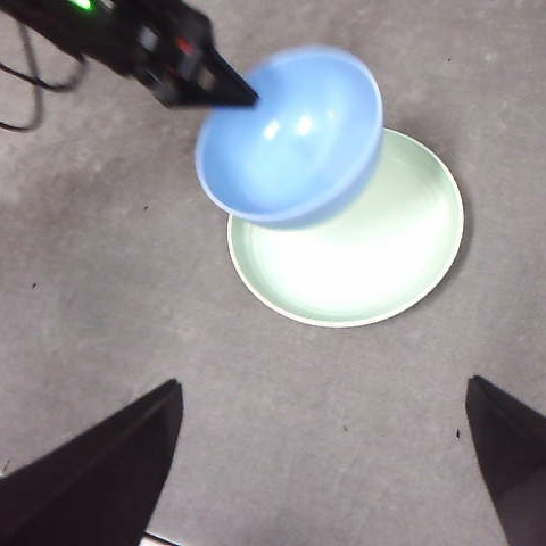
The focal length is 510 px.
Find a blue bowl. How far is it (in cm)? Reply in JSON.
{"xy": [286, 162], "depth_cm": 41.6}
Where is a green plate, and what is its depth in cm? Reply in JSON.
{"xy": [354, 270], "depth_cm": 43.4}
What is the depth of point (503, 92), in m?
0.507
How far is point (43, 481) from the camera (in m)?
0.078
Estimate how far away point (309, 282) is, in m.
0.434
